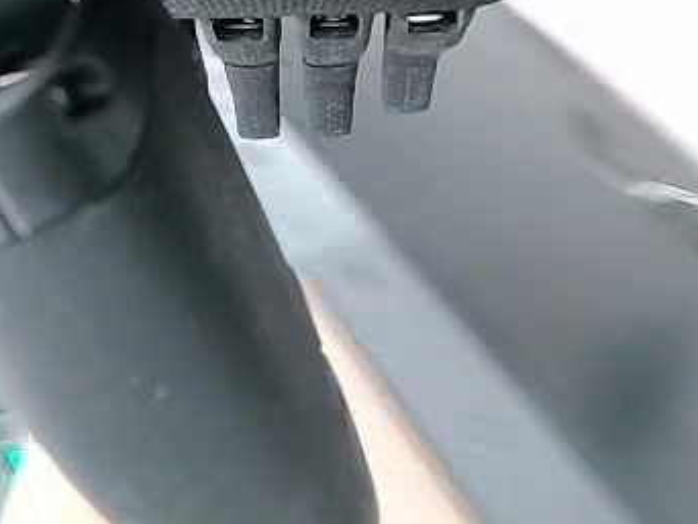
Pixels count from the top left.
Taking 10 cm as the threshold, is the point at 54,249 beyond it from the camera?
nope
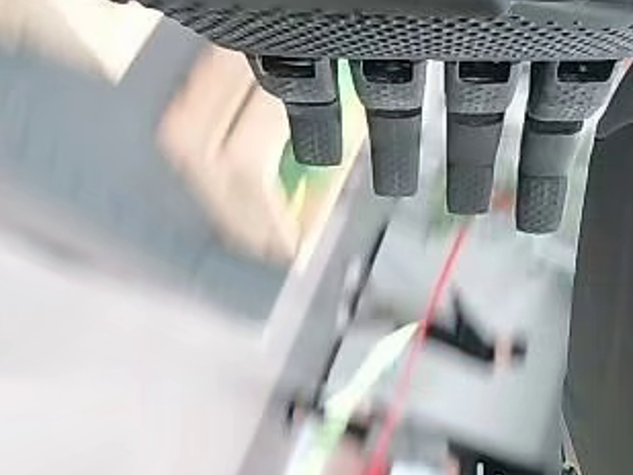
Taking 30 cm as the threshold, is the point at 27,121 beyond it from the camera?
yep
